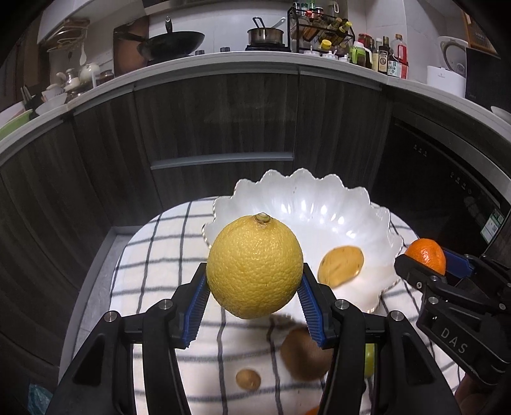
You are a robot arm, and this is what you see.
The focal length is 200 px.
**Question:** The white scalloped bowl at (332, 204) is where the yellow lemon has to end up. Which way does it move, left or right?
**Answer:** right

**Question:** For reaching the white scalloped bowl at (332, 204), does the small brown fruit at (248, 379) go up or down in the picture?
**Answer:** up

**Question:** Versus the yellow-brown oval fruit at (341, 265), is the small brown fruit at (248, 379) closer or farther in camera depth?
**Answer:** closer

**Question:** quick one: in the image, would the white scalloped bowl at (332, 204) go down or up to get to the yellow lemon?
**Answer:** down

